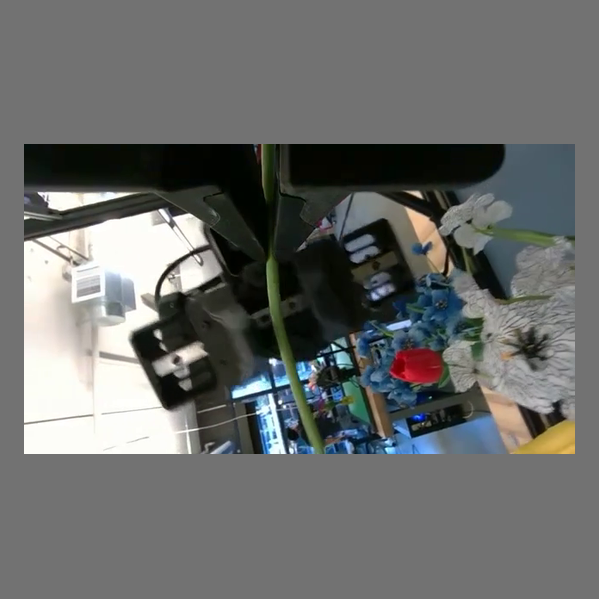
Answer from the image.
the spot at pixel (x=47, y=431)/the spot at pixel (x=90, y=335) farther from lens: the spot at pixel (x=90, y=335)
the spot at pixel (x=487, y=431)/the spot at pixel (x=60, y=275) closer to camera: the spot at pixel (x=487, y=431)
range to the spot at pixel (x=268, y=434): 4.15 metres
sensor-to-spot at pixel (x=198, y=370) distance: 0.19 metres
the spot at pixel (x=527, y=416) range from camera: 0.51 metres
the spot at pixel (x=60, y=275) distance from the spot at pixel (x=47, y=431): 1.38 metres
